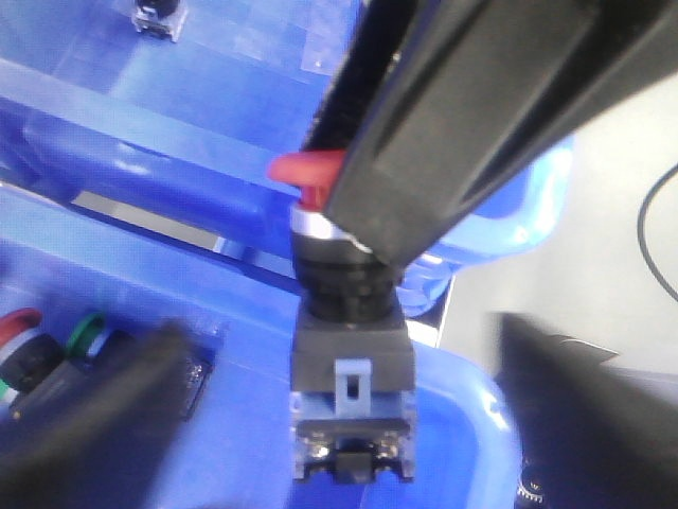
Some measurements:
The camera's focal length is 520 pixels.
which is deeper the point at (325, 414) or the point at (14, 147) The point at (14, 147) is the more distant one.
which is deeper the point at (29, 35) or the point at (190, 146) The point at (29, 35) is the more distant one.
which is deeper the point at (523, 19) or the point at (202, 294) The point at (202, 294) is the more distant one.
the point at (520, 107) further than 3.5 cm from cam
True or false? True.
